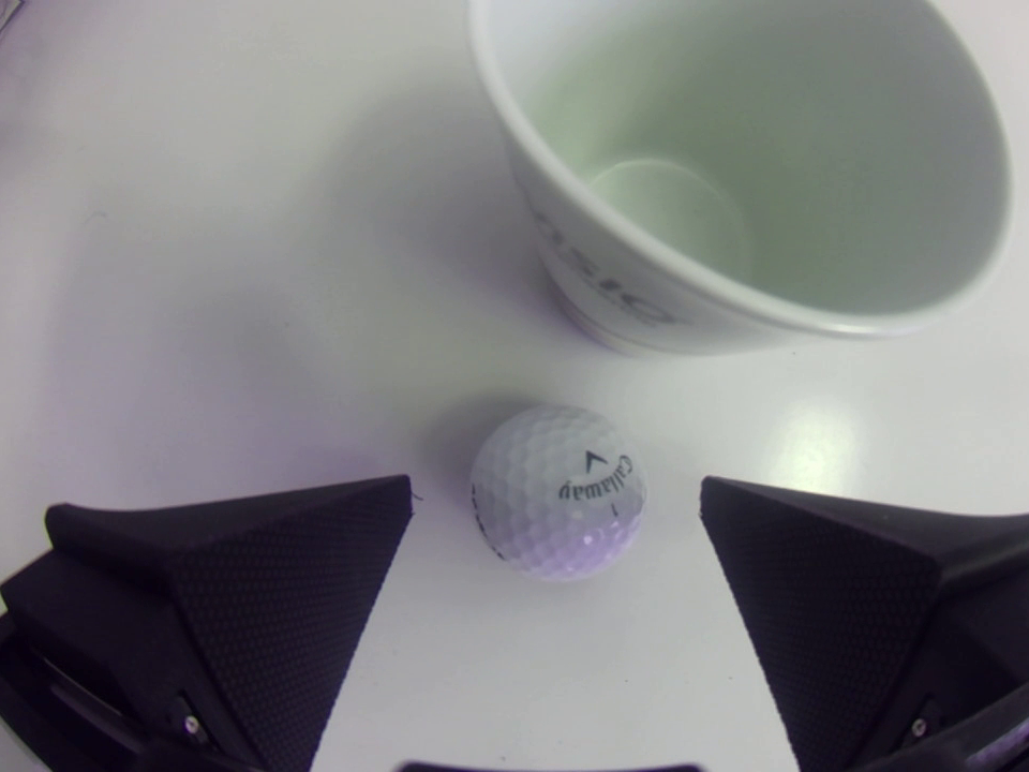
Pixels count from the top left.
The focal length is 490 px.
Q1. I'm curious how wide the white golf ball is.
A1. 3.7 centimeters

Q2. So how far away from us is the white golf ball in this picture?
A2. 9.7 centimeters

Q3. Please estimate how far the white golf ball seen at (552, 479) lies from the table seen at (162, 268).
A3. 17.2 centimeters

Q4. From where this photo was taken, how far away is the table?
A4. 14.2 centimeters

